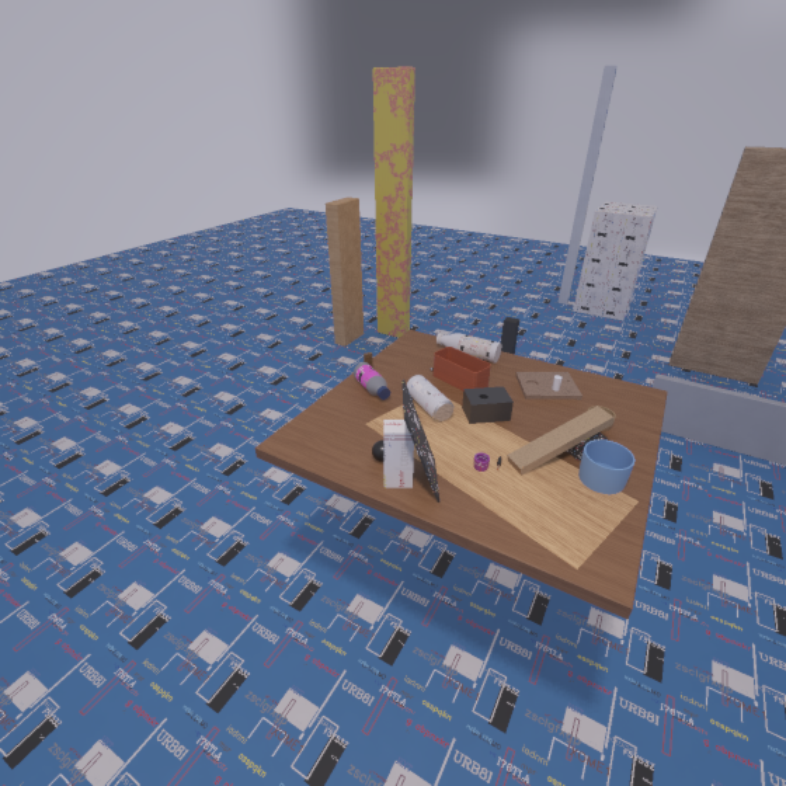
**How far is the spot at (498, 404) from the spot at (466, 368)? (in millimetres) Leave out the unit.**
210

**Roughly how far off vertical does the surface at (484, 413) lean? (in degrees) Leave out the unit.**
0

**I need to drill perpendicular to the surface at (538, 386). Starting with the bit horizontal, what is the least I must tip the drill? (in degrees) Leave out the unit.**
87

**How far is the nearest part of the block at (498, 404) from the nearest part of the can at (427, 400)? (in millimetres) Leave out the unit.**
30

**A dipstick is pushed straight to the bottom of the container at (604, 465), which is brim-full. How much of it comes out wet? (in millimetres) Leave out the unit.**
52

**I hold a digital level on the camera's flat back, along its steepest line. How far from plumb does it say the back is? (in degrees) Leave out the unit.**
32

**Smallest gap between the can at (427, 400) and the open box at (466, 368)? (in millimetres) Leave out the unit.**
71

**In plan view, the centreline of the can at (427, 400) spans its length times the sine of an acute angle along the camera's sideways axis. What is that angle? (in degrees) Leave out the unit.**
27

